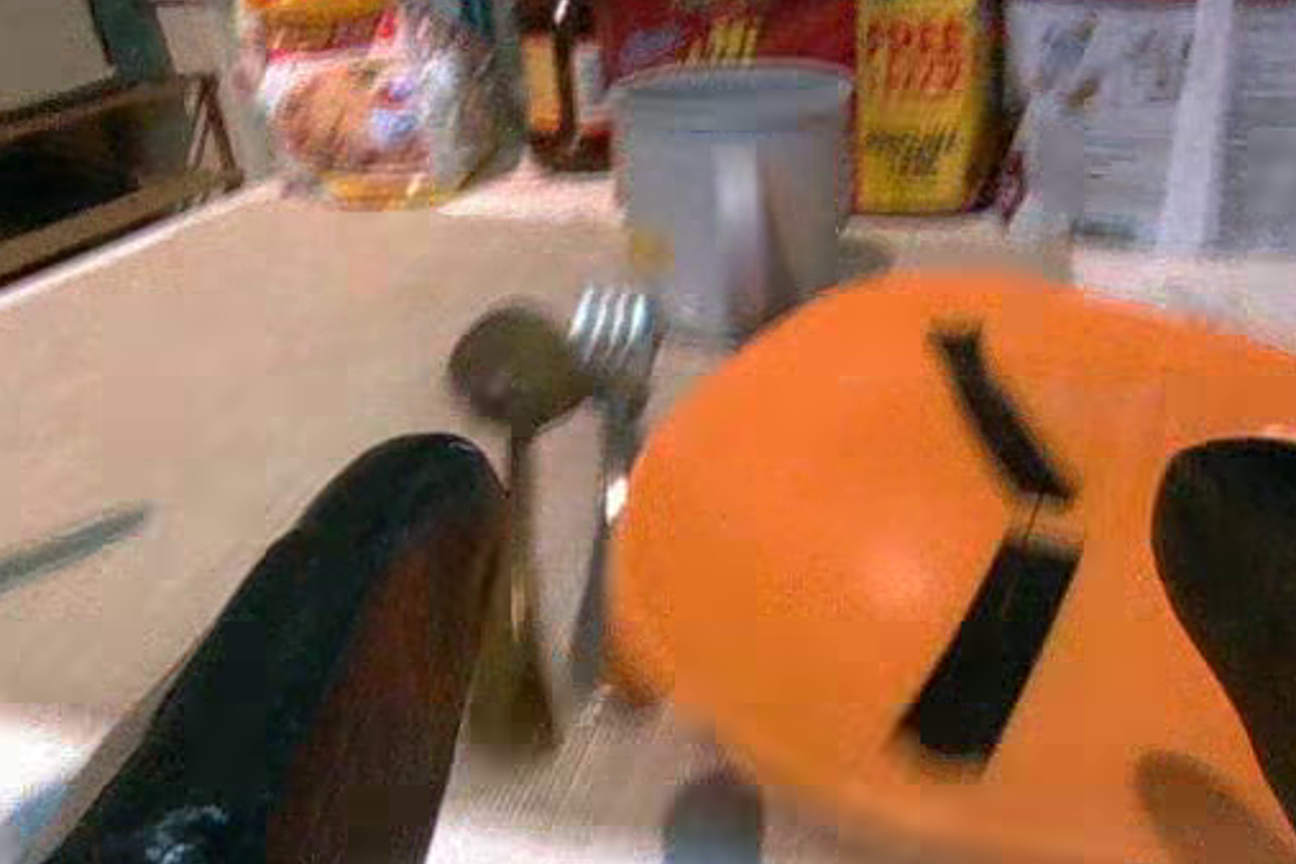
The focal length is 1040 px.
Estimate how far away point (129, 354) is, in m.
0.364
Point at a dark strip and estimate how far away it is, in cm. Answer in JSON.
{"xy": [957, 717], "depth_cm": 18.0}
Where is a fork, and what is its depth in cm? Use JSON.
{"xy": [617, 315], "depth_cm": 35.0}
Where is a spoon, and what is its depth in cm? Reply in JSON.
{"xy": [515, 371], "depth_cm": 31.2}
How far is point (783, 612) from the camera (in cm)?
20.7
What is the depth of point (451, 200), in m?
0.518
